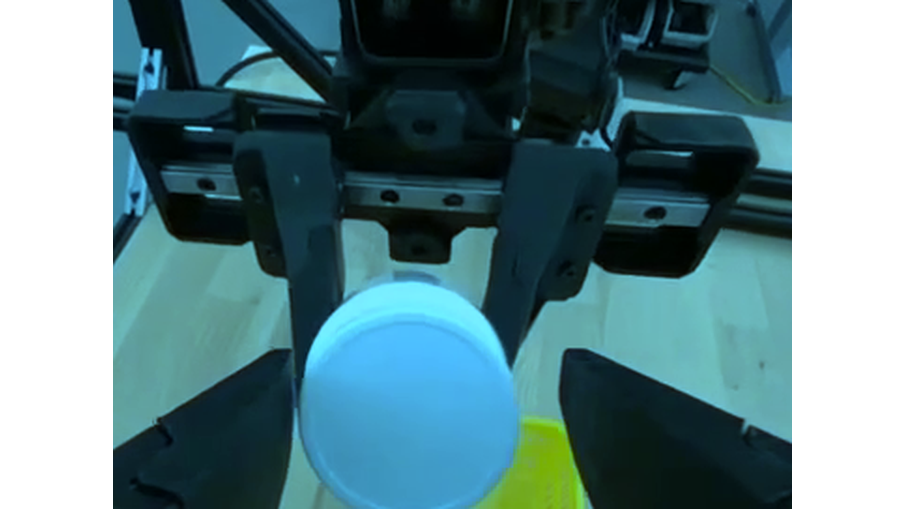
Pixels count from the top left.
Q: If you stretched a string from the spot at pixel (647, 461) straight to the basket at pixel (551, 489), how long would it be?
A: roughly 36.1 cm
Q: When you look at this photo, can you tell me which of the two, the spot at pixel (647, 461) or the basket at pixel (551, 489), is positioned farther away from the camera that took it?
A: the basket at pixel (551, 489)
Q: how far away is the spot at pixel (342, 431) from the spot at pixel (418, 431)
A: roughly 1.2 cm
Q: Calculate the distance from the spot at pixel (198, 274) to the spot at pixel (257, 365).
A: roughly 44.5 cm
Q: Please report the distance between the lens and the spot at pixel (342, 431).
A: roughly 9.7 cm
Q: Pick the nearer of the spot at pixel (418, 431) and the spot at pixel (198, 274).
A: the spot at pixel (418, 431)
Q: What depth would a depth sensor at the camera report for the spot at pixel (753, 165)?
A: roughly 17.4 cm
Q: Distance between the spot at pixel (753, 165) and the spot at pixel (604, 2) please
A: roughly 34.8 cm
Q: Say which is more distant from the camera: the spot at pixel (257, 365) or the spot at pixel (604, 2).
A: the spot at pixel (604, 2)
